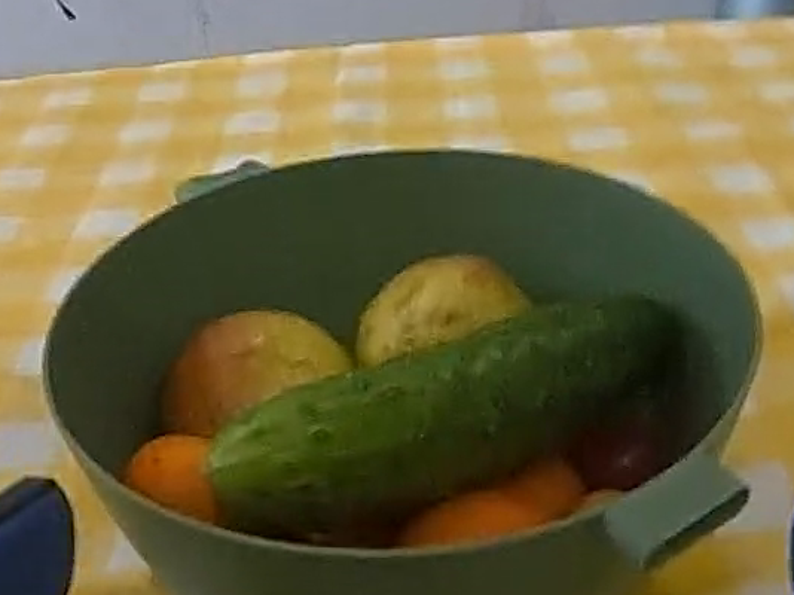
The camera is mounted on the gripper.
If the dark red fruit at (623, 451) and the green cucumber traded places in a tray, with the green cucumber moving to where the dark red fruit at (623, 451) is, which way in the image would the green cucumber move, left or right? right
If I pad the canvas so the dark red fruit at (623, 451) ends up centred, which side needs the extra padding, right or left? right
